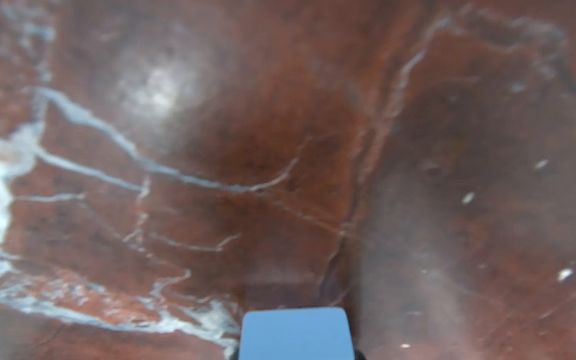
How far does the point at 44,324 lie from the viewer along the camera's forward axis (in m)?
0.084

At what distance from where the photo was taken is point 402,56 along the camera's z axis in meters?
0.051

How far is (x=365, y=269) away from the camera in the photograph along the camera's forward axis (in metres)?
0.076

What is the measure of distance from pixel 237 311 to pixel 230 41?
66mm

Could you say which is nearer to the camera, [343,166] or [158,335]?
[343,166]

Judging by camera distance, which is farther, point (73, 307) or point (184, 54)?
point (73, 307)

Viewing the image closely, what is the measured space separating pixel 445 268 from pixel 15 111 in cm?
9.8

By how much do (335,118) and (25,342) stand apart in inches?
4.22

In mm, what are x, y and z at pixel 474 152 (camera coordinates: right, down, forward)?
(38, -5, 60)

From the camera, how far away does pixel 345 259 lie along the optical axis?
2.93 inches

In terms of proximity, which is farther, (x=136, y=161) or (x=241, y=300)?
(x=241, y=300)

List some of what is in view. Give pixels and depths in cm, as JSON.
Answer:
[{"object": "light blue block", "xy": [296, 337], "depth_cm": 7.4}]

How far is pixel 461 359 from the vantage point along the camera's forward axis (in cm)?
10.2

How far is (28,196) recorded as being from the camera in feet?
0.205

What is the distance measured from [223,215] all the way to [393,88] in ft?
0.138

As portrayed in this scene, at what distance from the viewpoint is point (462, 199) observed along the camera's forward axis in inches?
2.59

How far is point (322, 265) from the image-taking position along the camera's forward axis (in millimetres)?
75

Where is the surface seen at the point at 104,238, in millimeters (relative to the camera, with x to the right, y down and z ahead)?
(-42, 13, 69)
